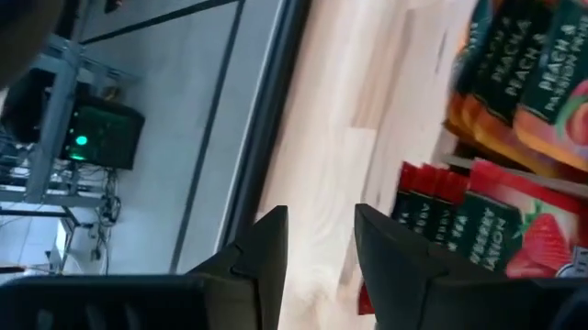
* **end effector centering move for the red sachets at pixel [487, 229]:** right: 6.0 cm; down: 0.3 cm
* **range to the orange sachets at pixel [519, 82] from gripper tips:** 8.6 cm
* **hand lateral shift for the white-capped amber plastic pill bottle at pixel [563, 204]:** not in frame
